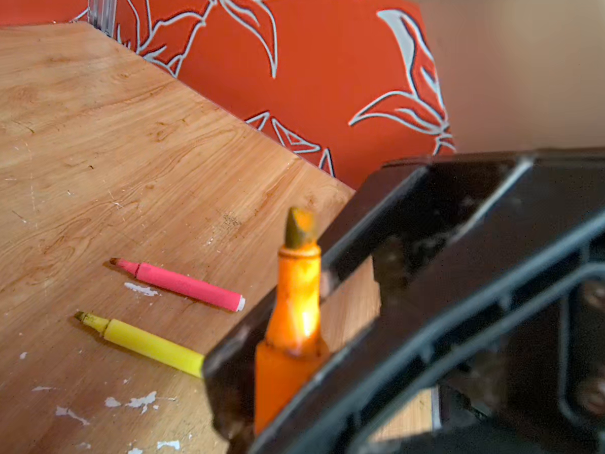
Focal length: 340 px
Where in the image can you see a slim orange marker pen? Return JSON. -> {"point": [294, 302]}
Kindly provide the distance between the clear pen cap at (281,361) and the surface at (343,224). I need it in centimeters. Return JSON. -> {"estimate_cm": null}
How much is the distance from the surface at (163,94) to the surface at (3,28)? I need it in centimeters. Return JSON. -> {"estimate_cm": 22.7}
